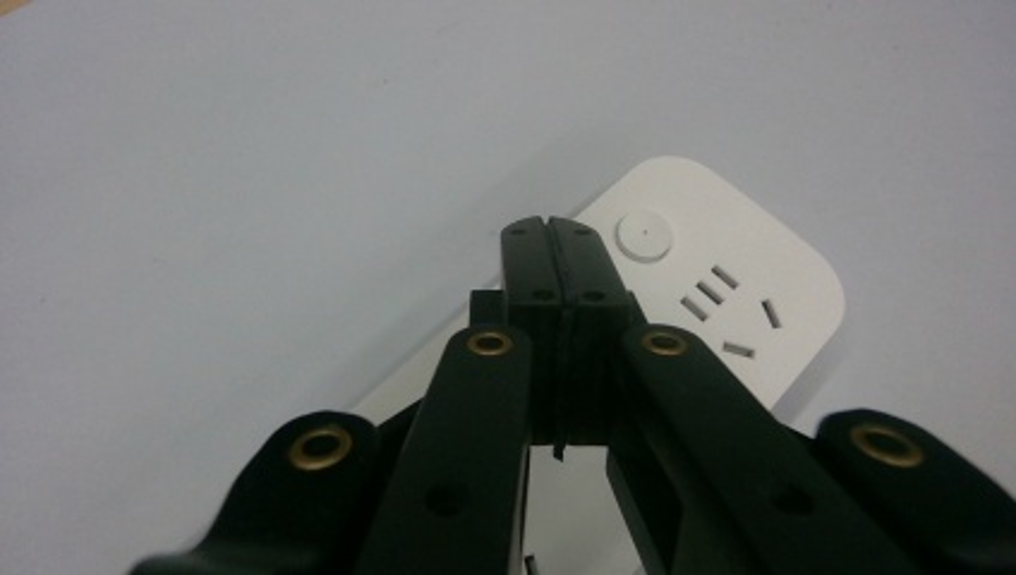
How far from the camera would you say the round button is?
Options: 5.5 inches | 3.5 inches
5.5 inches
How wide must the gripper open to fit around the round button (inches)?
0.6 inches
